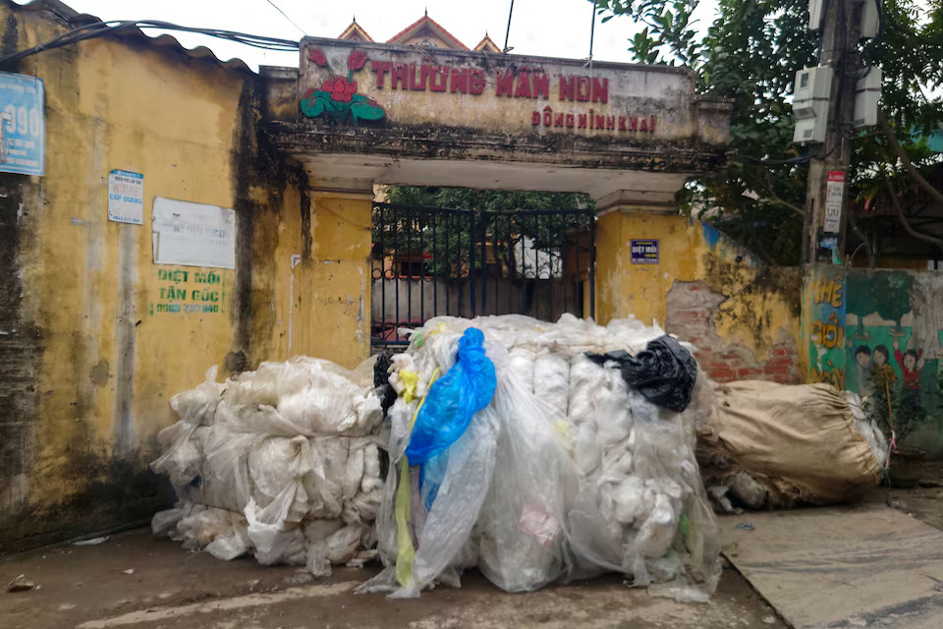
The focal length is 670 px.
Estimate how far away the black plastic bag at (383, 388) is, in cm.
402.0
